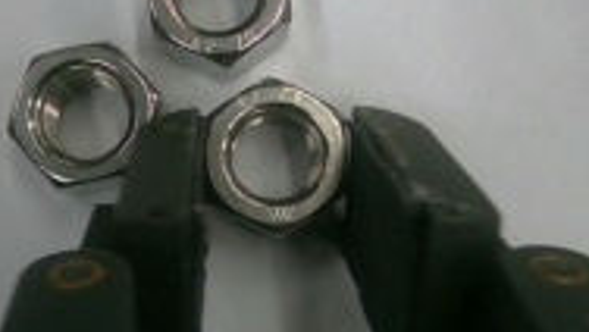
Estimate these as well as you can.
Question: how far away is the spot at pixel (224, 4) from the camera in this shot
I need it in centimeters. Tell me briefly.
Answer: Somewhere near 11.2 cm.

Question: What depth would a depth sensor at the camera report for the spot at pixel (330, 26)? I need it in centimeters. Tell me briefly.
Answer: Looks like 11.4 cm.

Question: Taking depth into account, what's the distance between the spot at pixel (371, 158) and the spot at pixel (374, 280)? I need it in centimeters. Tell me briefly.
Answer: Approximately 1.5 cm.

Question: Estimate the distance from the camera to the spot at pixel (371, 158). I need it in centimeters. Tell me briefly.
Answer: Roughly 8.5 cm.

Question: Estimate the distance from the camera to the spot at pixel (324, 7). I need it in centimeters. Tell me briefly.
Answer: Close to 11.4 cm.

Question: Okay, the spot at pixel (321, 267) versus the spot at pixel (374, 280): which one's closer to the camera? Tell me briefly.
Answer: The spot at pixel (374, 280) is in front.

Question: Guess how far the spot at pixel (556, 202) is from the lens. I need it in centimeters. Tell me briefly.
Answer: Maybe 11.4 cm.

